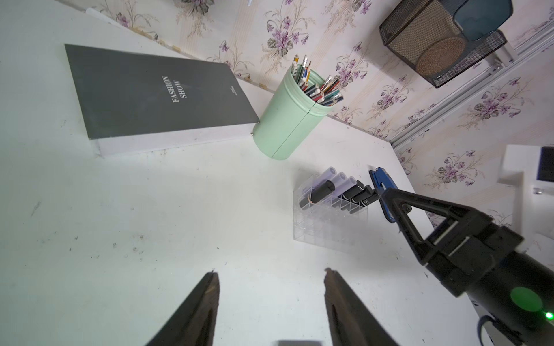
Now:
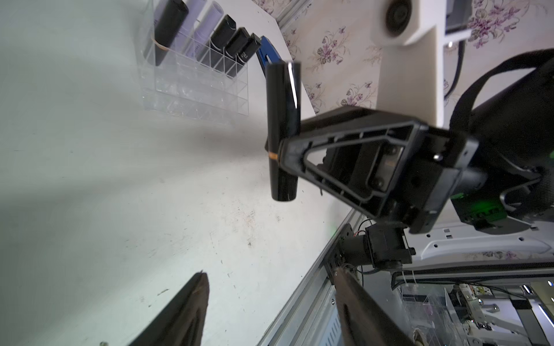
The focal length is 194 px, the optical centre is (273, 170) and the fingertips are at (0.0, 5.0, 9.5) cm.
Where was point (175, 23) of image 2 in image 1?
[325, 194]
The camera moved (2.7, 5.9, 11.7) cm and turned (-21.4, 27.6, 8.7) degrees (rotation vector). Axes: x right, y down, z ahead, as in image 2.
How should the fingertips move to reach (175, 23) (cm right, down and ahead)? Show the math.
In image 1: (325, 194)
Lens distortion: small, but non-square pixels can throw off triangulation
Estimated depth ≈ 20.8 cm
Right of the camera ≈ -10.5 cm
Down from the camera ≈ -14.8 cm
From the fingertips = (right, down, depth) - fingertips = (-10.5, -14.8, 20.8) - (0.0, 5.0, 9.5) = (-10.5, -19.8, 11.3) cm
Between the fingers? no
